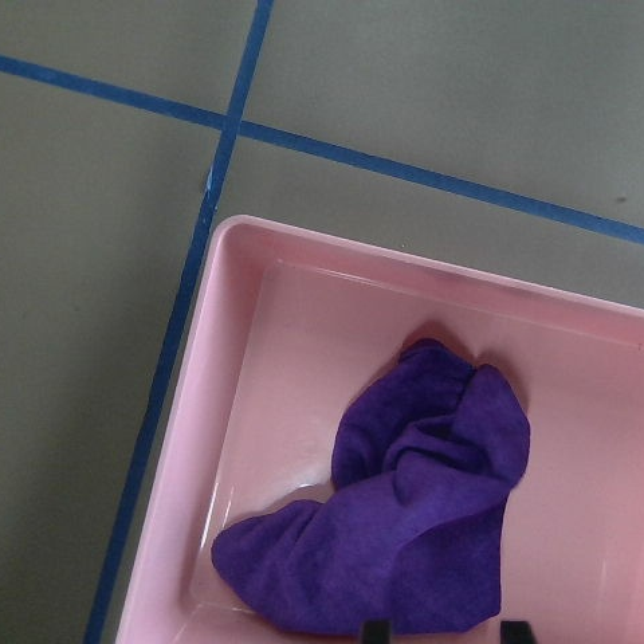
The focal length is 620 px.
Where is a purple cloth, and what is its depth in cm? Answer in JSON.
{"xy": [432, 446], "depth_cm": 37.2}
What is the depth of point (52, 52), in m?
0.396
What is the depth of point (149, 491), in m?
0.395
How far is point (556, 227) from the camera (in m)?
0.410
